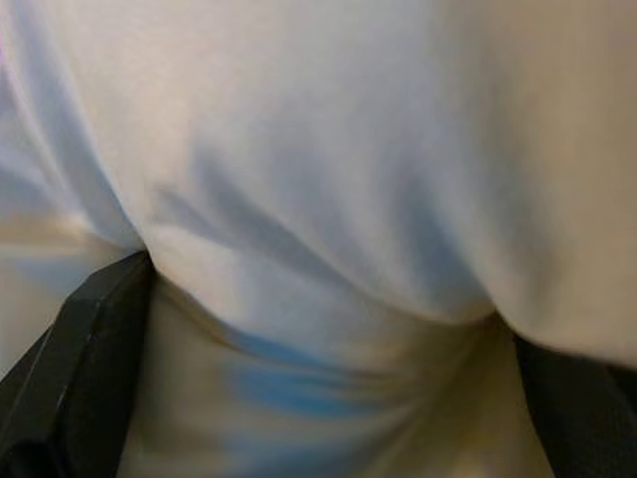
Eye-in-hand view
Question: need distance the blanket at (289, 336) to the spot at pixel (63, 96)
Answer in a sentence.
Answer: The segment joining the blanket at (289, 336) and the spot at pixel (63, 96) has a length of 5.0 cm.

Question: How far is the spot at pixel (254, 115) from me, looking through this camera? Answer in a sentence.
Answer: The distance from the camera to the spot at pixel (254, 115) is 6.0 cm.

Question: camera to the blanket at (289, 336) distance pls
Answer in a sentence.
Answer: From the lens, the blanket at (289, 336) is about 8.2 cm away.

